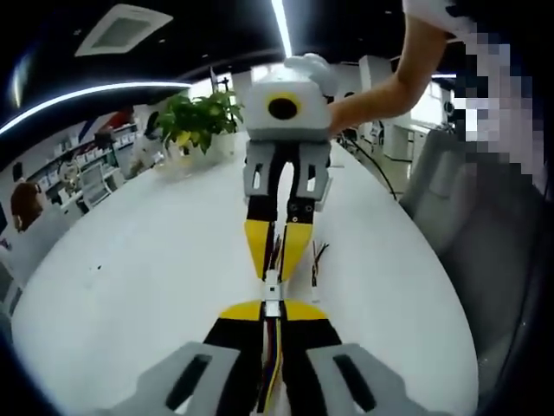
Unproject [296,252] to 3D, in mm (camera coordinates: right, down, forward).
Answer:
(16, 30, 140)

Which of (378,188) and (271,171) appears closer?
(271,171)

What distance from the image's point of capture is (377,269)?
191mm

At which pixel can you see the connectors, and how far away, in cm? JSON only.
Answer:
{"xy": [272, 290], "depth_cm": 12.6}

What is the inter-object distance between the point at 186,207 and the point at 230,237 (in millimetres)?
186

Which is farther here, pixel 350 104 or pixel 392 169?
pixel 392 169

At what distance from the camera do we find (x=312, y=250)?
238 millimetres

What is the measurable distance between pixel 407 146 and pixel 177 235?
3.810 metres

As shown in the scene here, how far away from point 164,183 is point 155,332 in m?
0.609

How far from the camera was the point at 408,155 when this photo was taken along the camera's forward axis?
2729mm

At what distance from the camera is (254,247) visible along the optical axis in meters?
0.145

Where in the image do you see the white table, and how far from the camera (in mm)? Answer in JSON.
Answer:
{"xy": [130, 277], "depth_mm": 213}

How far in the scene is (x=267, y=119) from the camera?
5.41 inches

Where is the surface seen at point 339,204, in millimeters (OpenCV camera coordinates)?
(120, -17, 327)

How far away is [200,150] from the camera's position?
0.606m

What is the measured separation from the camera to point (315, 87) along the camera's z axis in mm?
115

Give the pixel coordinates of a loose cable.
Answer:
(317, 260)

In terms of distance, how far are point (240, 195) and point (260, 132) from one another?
26.8 cm

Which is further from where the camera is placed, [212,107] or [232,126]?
[232,126]

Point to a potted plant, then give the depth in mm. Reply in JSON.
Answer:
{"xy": [201, 121], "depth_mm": 556}

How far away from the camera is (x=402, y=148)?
2691 millimetres
